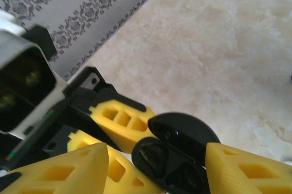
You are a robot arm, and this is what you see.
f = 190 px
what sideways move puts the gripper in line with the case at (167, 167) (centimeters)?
0.6 to the right

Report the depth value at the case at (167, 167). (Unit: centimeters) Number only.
10.4

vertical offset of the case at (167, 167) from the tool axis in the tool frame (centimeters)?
1.6 down

